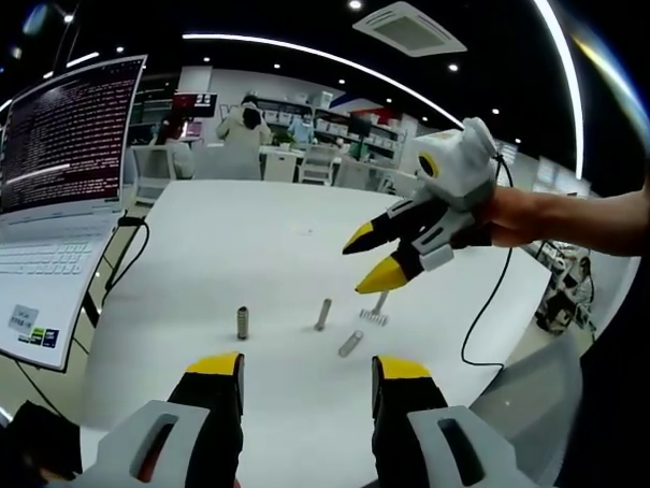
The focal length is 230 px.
1. How far back from pixel (216, 173) is pixel (207, 71) along the optical axis (cm)?
279.9cm.
2. Which has the lower depth value, pixel (460, 293) or pixel (245, 271)?
Pixel (245, 271).
3. what is distance of pixel (399, 253) to the camera
Report lengths in cm.
21.1cm.
4. How far away from the viewer does pixel (291, 402) sit (cm)?
21.8cm.
